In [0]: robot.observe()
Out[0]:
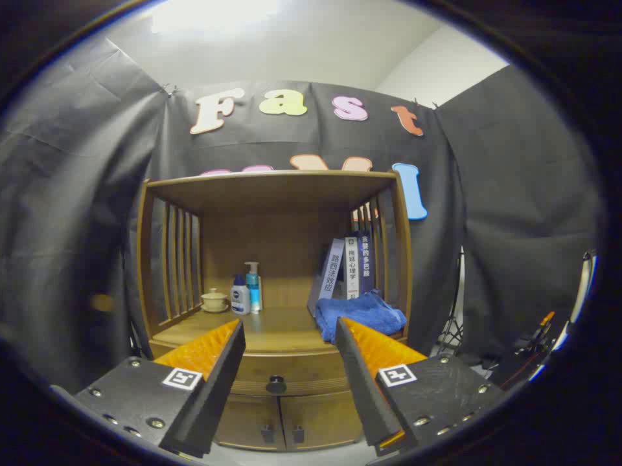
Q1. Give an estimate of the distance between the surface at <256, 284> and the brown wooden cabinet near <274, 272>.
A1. approximately 96 millimetres

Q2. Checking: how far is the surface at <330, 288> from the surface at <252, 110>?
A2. approximately 1014 millimetres

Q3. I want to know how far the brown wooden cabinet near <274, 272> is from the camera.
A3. approximately 683 millimetres

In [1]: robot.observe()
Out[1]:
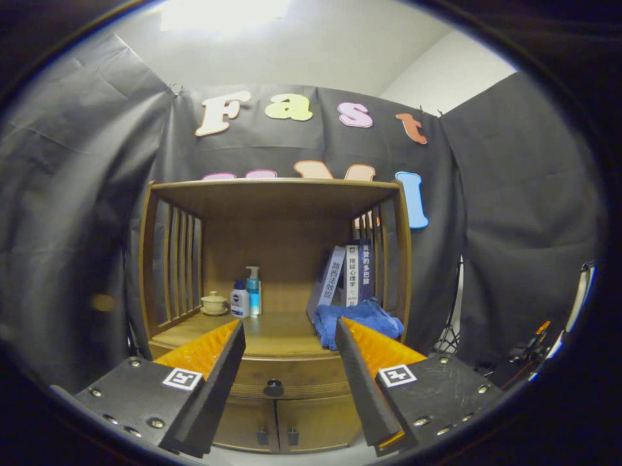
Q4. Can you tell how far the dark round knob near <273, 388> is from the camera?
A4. approximately 294 millimetres

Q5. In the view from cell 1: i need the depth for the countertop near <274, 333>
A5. approximately 454 millimetres

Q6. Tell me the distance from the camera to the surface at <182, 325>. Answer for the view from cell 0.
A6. approximately 412 millimetres

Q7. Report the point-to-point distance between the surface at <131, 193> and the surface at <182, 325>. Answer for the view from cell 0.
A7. approximately 644 millimetres

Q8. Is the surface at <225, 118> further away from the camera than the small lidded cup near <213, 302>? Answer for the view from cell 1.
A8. yes

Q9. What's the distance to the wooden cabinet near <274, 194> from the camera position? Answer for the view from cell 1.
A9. approximately 475 millimetres

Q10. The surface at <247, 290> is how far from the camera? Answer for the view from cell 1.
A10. approximately 599 millimetres

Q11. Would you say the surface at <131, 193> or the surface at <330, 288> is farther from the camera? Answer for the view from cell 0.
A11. the surface at <131, 193>

